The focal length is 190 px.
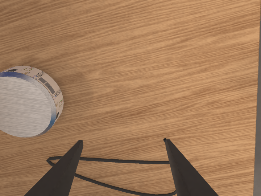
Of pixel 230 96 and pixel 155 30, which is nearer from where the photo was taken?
pixel 155 30

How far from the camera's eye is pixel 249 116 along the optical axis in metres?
0.26

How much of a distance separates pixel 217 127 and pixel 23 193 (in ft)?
1.09

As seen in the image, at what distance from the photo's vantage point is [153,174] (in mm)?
298

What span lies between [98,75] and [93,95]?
2.8 centimetres

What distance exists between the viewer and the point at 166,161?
284mm

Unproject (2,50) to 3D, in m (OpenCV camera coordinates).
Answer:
(-0.151, -0.056, 0.219)

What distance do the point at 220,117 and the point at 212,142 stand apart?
43mm

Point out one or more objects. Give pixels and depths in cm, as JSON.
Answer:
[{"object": "can", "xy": [28, 101], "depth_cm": 20.7}]

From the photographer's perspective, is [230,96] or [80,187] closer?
[230,96]

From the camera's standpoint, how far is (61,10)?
20.2 cm

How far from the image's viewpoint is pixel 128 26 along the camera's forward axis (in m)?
0.21

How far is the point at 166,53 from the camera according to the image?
0.22 metres

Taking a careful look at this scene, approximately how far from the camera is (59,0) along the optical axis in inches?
7.81

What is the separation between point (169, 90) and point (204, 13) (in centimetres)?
9.6

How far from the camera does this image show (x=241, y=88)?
0.787ft

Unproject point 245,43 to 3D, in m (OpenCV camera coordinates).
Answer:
(0.135, -0.064, 0.217)

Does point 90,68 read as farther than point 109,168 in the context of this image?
No
